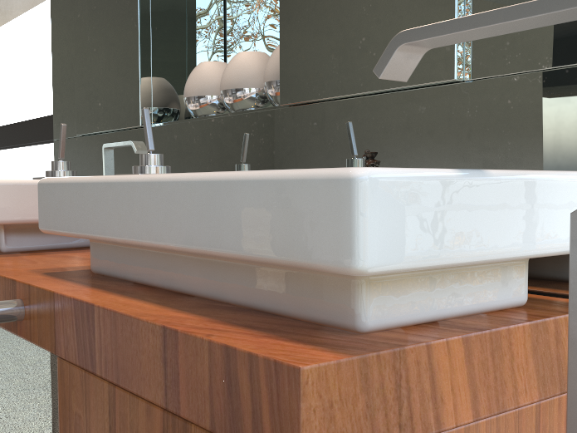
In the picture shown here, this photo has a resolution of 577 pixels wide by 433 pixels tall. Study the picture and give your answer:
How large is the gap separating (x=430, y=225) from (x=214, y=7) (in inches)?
53.7

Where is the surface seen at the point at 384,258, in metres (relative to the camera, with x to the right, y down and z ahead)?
(0.08, 0.03, 0.60)

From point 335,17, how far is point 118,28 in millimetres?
817

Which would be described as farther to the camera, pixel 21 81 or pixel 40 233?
pixel 21 81

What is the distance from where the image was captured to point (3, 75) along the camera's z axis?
15.3 ft

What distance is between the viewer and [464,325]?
2.30 ft

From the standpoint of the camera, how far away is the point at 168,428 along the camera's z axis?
713 mm

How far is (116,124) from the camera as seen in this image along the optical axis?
72.4 inches

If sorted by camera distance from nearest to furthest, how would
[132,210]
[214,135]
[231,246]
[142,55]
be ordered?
[231,246] → [132,210] → [214,135] → [142,55]

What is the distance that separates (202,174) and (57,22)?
5.28ft

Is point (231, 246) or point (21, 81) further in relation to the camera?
point (21, 81)

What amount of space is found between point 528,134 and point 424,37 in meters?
0.30

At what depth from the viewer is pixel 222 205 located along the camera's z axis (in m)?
0.73

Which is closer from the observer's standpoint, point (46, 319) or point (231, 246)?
point (231, 246)

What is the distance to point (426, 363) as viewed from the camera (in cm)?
63

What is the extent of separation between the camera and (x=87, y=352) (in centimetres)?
87

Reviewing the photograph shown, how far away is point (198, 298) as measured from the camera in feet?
2.89

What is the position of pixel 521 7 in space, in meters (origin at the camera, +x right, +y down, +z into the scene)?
(0.19, -0.17, 0.60)

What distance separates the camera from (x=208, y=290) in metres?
0.85

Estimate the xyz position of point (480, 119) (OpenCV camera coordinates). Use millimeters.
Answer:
(255, -129, 977)

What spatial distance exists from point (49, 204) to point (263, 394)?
2.17 feet

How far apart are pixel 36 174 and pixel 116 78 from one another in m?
2.74

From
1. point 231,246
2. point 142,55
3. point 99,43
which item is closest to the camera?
point 231,246
